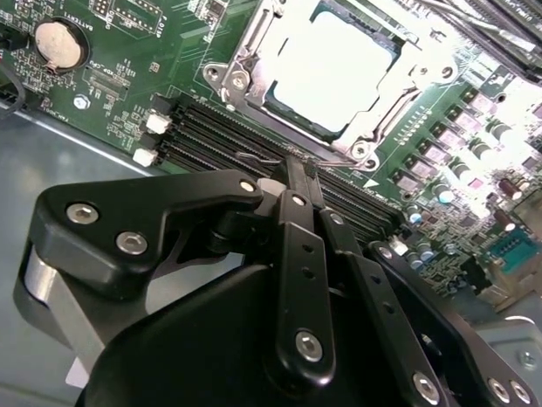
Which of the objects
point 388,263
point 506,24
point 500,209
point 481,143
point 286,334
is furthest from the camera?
point 500,209

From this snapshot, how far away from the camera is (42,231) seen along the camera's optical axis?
0.066 m

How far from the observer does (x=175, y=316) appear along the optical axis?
6.5 centimetres

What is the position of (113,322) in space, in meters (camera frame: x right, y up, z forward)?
(-0.030, -0.023, 0.065)

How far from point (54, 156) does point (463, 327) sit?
179 millimetres

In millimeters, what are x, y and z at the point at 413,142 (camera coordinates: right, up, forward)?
(74, 32, 180)

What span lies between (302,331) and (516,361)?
164 millimetres

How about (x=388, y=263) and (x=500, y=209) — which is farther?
(x=500, y=209)

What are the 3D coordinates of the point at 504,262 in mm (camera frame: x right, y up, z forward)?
(145, -37, 215)

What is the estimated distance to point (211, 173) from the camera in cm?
10.9

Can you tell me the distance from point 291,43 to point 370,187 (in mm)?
91

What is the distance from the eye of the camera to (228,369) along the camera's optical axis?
0.198ft

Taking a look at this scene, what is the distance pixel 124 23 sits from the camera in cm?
15.2

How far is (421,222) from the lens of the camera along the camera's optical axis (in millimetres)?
208

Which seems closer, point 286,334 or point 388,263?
point 286,334

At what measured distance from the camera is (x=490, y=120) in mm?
172

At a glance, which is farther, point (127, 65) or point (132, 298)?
point (127, 65)

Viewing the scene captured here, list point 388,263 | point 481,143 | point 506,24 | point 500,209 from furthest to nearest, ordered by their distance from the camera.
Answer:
point 500,209 > point 481,143 > point 506,24 > point 388,263

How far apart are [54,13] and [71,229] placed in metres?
0.136

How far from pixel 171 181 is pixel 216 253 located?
2.9cm

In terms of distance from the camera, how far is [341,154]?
0.593 ft

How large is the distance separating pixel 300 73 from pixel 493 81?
0.092m

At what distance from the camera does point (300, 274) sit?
3.20 inches
